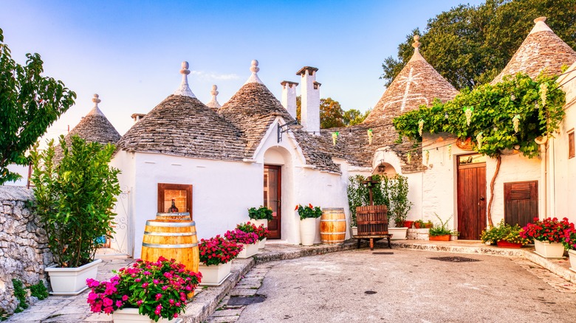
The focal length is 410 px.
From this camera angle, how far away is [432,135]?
13.7 meters

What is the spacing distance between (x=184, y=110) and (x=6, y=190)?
7.04m

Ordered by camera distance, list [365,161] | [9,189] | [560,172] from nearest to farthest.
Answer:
[9,189] → [560,172] → [365,161]

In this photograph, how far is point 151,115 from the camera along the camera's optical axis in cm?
1130

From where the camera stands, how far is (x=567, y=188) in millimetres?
8773

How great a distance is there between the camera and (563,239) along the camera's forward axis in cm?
793

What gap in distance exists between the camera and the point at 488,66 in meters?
24.0

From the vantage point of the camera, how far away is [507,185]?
38.4ft

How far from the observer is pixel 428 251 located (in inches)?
456

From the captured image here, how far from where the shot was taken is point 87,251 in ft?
20.5

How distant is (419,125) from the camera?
12.8 m

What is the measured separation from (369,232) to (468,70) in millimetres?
16704

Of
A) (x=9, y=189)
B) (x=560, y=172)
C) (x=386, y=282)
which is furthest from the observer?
(x=560, y=172)

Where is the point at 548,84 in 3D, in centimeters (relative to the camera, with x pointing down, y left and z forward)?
(-180, -608, 949)

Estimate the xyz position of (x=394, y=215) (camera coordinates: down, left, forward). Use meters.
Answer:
(1.90, -3.74, 14.25)

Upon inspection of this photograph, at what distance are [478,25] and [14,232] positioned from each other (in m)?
27.5

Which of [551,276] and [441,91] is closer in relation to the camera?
[551,276]

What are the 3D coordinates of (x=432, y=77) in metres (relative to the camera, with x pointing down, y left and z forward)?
(-3.52, -6.02, 16.95)

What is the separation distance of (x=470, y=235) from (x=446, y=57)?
14703 millimetres

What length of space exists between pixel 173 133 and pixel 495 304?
8.28m

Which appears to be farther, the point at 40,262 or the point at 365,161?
the point at 365,161

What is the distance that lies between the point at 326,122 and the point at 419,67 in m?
15.3

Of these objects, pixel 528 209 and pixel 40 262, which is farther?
pixel 528 209
